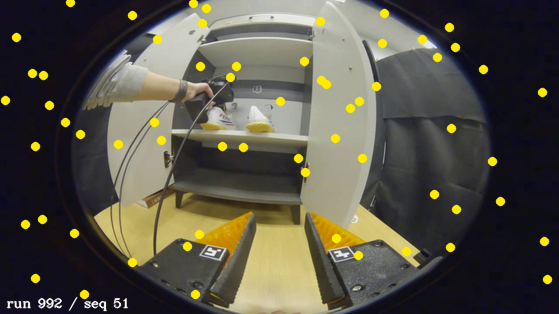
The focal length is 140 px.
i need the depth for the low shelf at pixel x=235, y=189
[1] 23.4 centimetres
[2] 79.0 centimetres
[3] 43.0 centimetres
[3] 43.0 centimetres
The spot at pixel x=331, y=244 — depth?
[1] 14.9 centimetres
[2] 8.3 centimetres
[2] 8.3 centimetres
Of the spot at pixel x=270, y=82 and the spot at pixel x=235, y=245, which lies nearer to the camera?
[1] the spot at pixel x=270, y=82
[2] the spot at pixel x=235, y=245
[2] the spot at pixel x=235, y=245
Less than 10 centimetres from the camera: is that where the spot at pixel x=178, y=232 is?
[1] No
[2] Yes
[1] No
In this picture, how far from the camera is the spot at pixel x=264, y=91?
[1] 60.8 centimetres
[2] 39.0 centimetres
[1] 60.8 centimetres
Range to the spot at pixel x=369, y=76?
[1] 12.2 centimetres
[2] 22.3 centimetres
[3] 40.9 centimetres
[1] 12.2 centimetres
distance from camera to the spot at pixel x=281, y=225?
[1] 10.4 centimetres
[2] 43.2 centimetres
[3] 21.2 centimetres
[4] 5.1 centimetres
[2] 43.2 centimetres
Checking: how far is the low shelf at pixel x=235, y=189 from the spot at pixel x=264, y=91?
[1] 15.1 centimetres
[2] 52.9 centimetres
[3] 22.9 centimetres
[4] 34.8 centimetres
[2] 52.9 centimetres
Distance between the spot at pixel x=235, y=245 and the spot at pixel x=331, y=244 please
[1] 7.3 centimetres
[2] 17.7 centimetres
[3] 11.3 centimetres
[1] 7.3 centimetres
